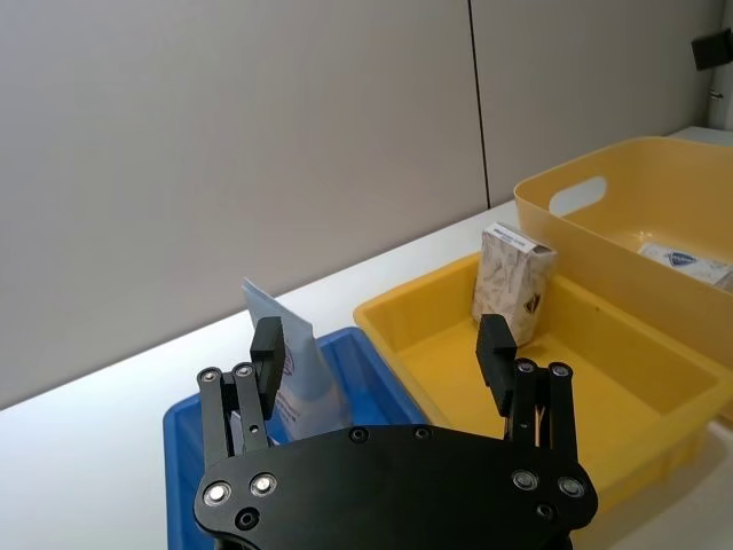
The point at [660, 130] sits 847mm from the camera.
Of the point at [458, 65] and the point at [731, 171], the lower depth value goes to the point at [731, 171].
Along the camera's viewing axis, the point at [192, 186] is 493mm out.
Looking at the point at [294, 212] and the point at [249, 31], the camera sits closer to the point at [249, 31].
From the point at [192, 186] to the point at [458, 65] it is 371mm.
The distance from the camera to the point at [640, 156] is 487mm.
